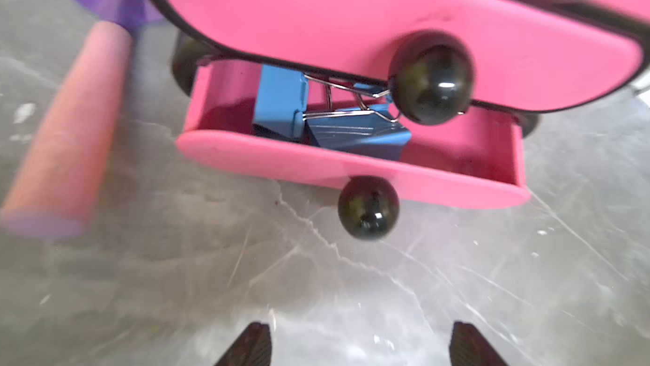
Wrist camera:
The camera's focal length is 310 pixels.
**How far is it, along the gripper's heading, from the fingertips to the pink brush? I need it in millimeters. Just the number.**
36

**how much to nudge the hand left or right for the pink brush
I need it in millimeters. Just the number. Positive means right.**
-113

